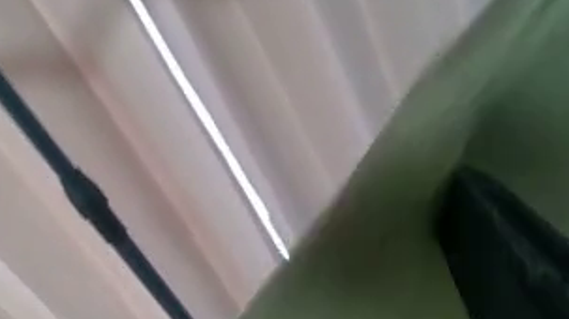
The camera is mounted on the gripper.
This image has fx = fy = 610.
[request] i need the depth for the surface at (166, 115)
Tell me briefly.
[reply] Seen from the camera, the surface at (166, 115) lies at a depth of 86.8 cm.
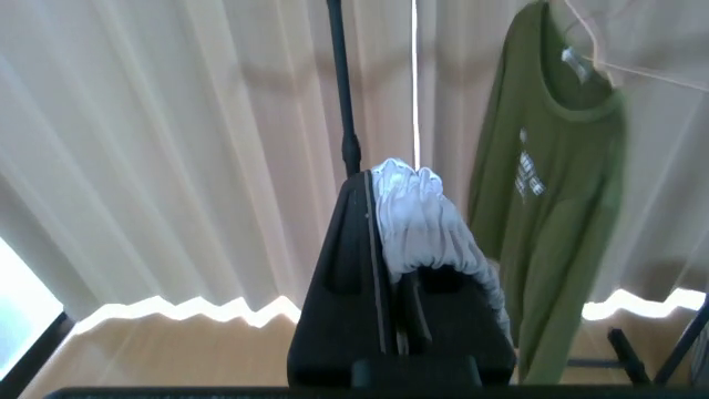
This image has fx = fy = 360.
[request] i need the depth for the surface at (402, 84)
Tell me briefly.
[reply] Seen from the camera, the surface at (402, 84) lies at a depth of 82.3 cm.
